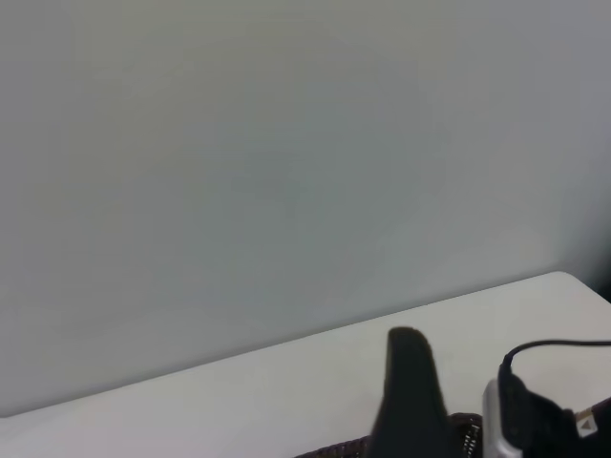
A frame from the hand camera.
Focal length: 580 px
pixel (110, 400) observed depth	81.8 cm
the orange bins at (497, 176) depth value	not in this picture
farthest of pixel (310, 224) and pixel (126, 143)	pixel (310, 224)
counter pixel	(285, 392)
